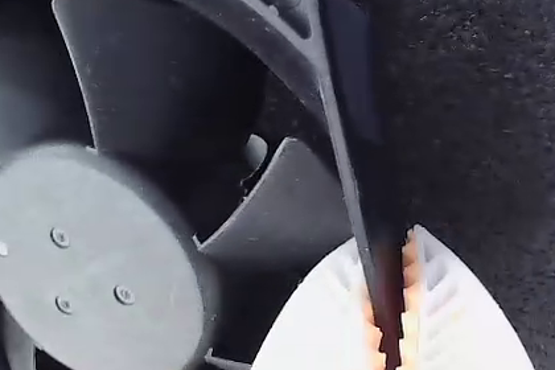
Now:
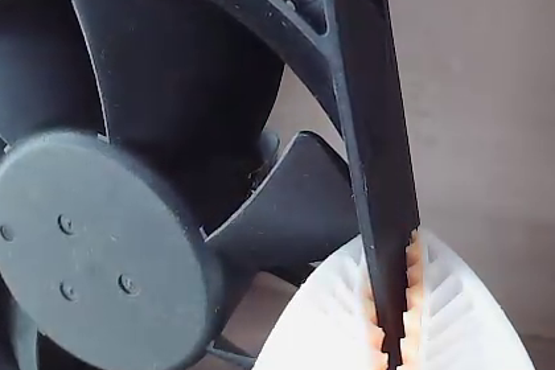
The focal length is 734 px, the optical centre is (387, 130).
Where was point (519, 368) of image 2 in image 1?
on the gripper
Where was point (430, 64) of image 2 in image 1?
out of view
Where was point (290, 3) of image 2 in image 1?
moved
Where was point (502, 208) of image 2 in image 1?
out of view
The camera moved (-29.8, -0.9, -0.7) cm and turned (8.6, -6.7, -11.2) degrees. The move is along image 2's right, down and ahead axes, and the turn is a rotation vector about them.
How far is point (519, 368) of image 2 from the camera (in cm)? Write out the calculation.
Same point in image 1: it moves with the camera, so can't triangulate
Depth by eye ≈ 10.6 cm
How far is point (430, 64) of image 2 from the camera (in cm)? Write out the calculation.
Same point in image 1: out of view, so can't triangulate
Depth by eye ≈ 20.0 cm
